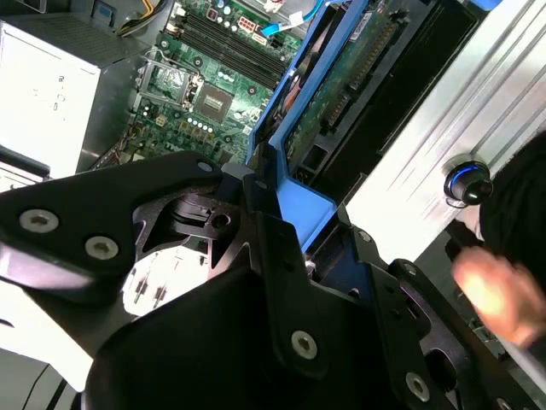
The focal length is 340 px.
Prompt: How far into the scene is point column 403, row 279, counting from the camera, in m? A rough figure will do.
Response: Roughly 0.12m.

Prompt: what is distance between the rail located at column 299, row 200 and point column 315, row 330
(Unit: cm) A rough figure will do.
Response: 7cm or so.

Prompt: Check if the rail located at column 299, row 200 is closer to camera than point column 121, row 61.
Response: Yep

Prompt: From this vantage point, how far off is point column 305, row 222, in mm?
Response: Approximately 135mm.

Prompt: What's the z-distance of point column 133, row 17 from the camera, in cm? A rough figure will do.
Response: Roughly 40cm.

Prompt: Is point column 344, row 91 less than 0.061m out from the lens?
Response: Nope

